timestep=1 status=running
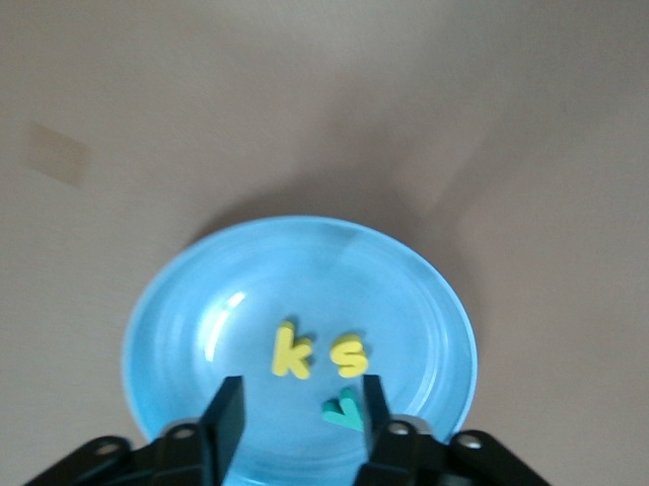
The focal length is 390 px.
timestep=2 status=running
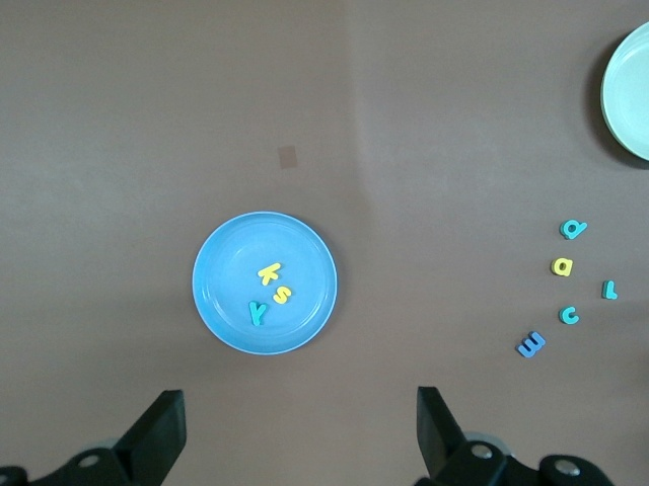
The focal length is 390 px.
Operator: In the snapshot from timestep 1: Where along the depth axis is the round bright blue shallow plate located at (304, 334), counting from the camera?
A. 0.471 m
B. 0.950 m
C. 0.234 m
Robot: C
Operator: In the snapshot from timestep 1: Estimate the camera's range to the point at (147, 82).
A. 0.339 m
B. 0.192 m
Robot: B
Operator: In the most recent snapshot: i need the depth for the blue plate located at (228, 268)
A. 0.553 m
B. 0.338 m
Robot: A
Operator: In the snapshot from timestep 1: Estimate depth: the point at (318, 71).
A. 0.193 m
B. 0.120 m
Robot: A
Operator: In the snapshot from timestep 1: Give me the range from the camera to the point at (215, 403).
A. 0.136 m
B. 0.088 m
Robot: A
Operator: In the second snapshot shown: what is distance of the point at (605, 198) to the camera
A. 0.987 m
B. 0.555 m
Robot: B
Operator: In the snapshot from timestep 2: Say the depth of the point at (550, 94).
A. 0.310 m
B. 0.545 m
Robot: B
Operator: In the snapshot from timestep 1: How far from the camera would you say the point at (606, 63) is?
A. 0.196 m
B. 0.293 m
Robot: A
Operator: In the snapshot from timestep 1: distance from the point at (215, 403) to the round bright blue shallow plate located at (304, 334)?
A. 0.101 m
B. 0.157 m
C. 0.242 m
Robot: A
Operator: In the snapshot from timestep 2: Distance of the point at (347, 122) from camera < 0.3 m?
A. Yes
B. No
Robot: B
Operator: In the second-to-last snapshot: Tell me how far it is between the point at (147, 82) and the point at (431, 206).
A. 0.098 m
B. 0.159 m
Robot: B
